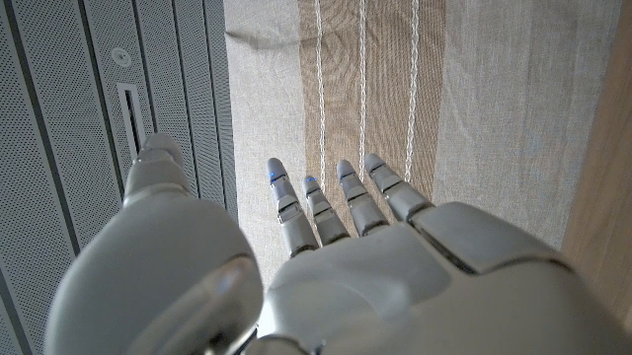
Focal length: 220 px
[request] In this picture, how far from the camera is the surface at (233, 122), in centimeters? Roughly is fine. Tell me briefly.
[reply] The z-distance from the camera to the surface at (233, 122) is 72 centimeters.
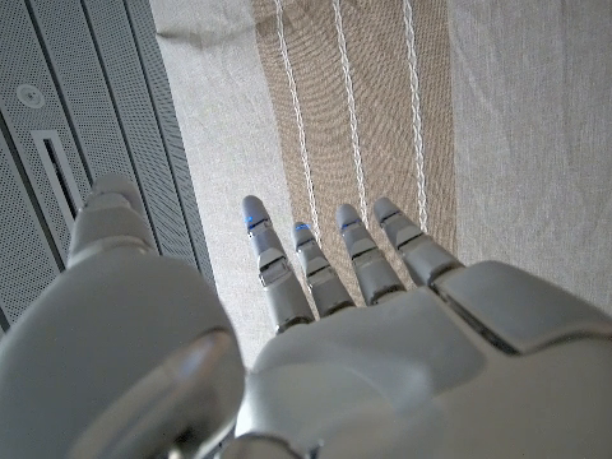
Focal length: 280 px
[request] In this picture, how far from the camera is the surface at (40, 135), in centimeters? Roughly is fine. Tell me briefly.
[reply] The z-distance from the camera to the surface at (40, 135) is 101 centimeters.
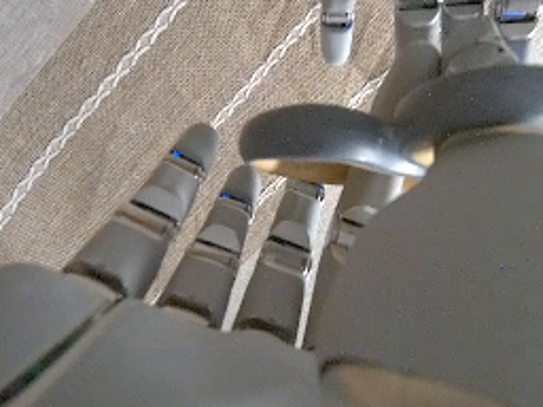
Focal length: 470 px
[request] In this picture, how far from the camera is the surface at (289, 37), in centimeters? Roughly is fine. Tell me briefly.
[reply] The z-distance from the camera to the surface at (289, 37) is 54 centimeters.
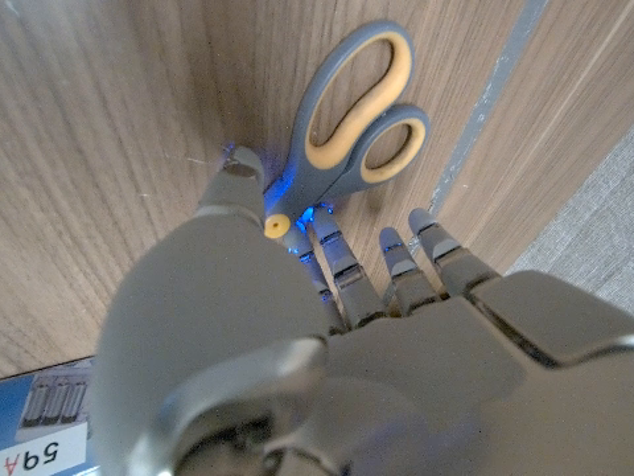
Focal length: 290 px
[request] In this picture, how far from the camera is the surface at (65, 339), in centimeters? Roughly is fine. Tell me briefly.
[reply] The z-distance from the camera to the surface at (65, 339) is 19 centimeters.
